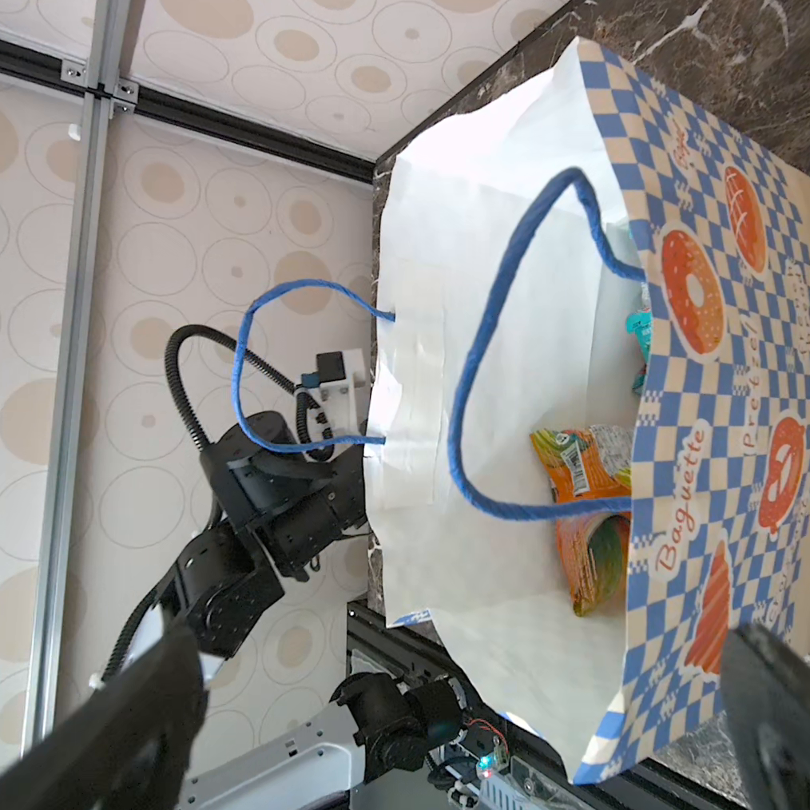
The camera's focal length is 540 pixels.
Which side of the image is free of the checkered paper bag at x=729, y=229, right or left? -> left
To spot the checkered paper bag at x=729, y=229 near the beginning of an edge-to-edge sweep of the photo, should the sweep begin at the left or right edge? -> right
